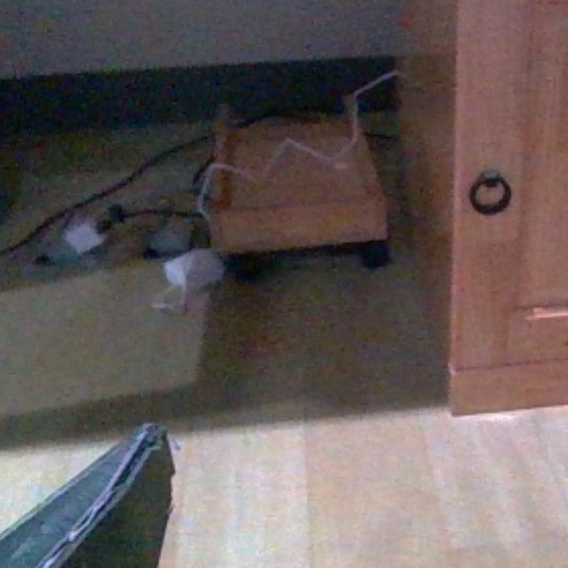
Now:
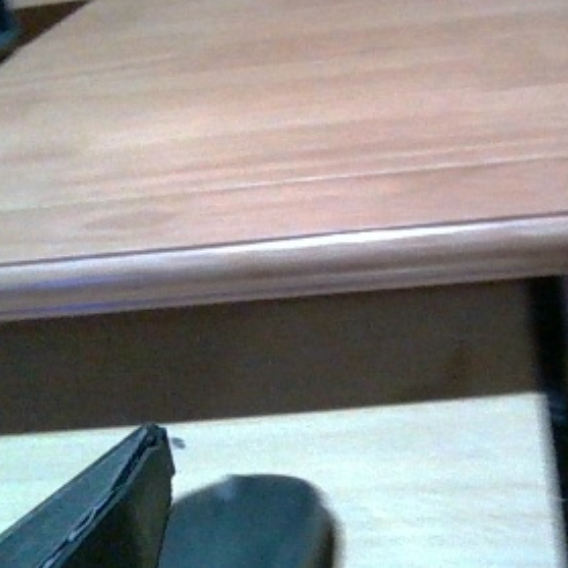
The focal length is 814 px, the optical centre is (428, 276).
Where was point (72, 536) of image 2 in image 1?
on the gripper
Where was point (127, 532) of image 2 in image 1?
on the gripper
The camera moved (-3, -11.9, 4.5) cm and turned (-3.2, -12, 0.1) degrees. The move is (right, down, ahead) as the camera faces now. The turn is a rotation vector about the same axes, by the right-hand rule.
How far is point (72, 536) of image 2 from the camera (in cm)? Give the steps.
Match in image 1: it moves with the camera, so can't triangulate
Estimated depth ≈ 7.7 cm
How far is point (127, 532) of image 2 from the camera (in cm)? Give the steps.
Match in image 1: it moves with the camera, so can't triangulate
Estimated depth ≈ 8.7 cm
